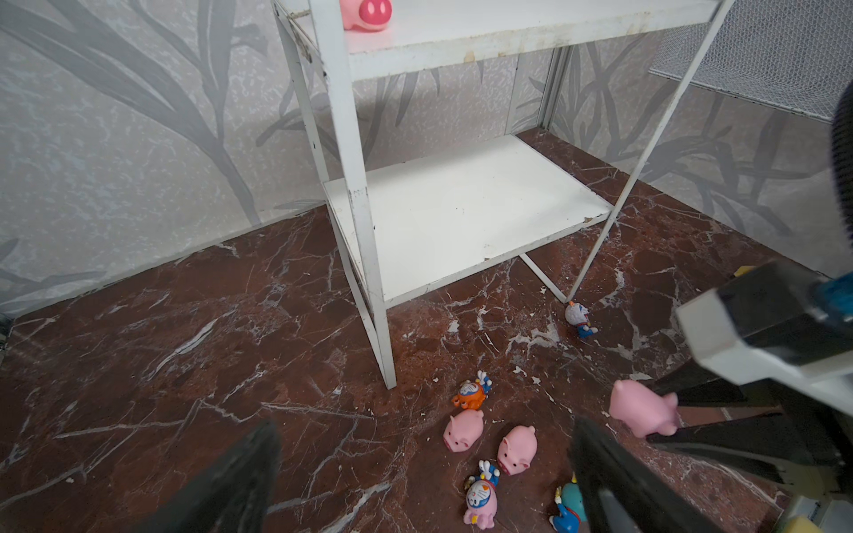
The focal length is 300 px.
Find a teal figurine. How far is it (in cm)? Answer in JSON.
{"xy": [567, 498], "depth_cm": 28.6}
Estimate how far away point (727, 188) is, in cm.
60.6
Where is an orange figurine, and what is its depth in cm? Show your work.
Location: (472, 395)
Edge pixels: (462, 408), (486, 374)
Size in the image = √((486 − 462)² + (408 − 374)²) = 42 px
True size ≈ 5.0 cm
Depth = focal length × true size ÷ size in the image = 300 × 5.0 ÷ 42 = 35.7 cm
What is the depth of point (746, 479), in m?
0.311
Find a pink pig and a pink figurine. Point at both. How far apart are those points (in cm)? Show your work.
Pink pig: at (463, 430), depth ≈ 32.2 cm
Pink figurine: at (644, 409), depth ≈ 20.8 cm
Gap across the image ≈ 13.2 cm
Depth gap = 32.2 − 20.8 = 11.4 cm
Total distance = √(gap across the image² + depth gap²) = √(13.2² + 11.4²) = 17.4 cm
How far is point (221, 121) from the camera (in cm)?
48.4
